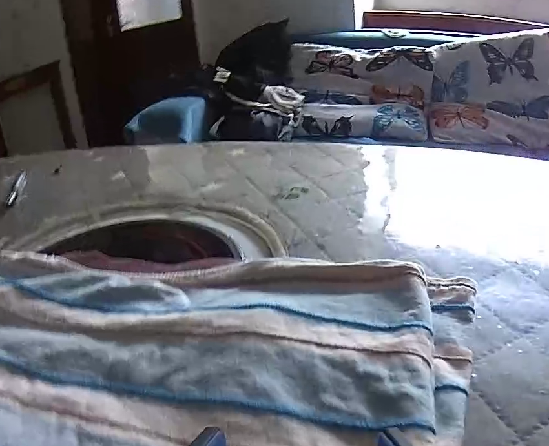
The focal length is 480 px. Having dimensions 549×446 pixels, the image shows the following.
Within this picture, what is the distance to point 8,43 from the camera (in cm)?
258.7

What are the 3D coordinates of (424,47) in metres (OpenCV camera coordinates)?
(0.559, -0.703, 1.715)

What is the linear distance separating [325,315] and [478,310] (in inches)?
3.72

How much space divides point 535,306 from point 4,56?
10.676 ft

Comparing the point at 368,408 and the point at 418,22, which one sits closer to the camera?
the point at 368,408

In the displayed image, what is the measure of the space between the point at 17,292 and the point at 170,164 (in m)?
0.290

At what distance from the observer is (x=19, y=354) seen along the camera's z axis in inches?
10.48

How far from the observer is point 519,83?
1.579 metres

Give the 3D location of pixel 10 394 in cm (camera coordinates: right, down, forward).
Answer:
(-15.5, 9.1, 23.5)

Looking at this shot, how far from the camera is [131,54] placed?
8.375ft

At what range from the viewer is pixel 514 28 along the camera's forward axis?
1916 mm

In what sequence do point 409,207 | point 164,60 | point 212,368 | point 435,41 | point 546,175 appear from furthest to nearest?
point 164,60 > point 435,41 > point 546,175 > point 409,207 > point 212,368

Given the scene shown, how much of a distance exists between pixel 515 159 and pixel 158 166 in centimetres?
42.0

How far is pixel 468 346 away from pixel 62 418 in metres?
0.218

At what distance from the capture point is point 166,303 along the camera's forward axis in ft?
0.994

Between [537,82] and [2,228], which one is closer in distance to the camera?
[2,228]

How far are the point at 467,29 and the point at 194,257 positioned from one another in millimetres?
2107

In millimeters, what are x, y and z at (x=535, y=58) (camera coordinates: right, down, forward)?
(947, -667, 1540)

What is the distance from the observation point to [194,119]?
5.169 feet

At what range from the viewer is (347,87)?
1815mm

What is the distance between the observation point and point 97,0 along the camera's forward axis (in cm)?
253.5

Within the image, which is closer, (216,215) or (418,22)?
(216,215)

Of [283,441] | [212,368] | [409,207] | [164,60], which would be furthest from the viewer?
[164,60]
